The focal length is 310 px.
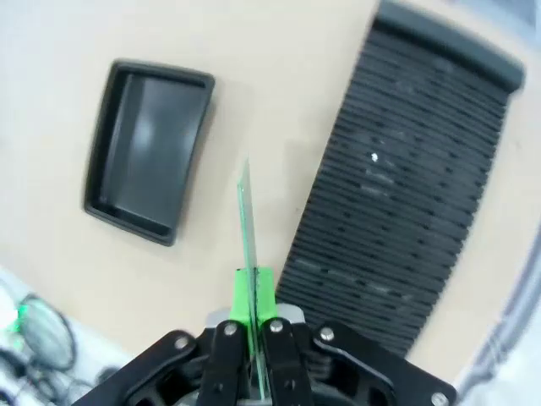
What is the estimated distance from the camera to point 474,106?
0.261 m

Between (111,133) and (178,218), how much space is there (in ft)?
0.472

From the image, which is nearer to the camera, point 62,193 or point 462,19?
point 462,19

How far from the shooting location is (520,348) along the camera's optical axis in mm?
333

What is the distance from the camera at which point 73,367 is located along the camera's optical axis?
633 millimetres

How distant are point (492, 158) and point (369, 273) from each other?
7.34 inches

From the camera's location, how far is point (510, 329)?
0.326 meters

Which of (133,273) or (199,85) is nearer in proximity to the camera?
(199,85)

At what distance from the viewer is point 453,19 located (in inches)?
10.40

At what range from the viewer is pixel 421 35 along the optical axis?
0.239m

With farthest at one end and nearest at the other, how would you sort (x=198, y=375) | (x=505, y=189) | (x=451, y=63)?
(x=505, y=189) > (x=451, y=63) > (x=198, y=375)

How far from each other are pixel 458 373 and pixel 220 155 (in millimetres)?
432

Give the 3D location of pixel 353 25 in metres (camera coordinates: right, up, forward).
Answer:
(0.090, 0.203, 0.286)

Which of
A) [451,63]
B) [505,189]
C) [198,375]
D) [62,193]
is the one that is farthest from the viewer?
[62,193]

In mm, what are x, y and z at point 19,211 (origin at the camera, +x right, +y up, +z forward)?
(-429, -1, 394)

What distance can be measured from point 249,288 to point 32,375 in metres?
0.987

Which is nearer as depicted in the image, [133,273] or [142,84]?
[142,84]

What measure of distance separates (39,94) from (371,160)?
48.2 cm

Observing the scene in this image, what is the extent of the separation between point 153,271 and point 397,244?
0.293 meters

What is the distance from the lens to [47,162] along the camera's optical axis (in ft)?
1.208

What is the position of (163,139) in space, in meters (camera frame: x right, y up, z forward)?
(-0.126, 0.082, 0.335)

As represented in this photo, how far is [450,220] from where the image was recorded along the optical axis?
0.286m

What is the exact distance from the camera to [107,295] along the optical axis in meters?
0.388
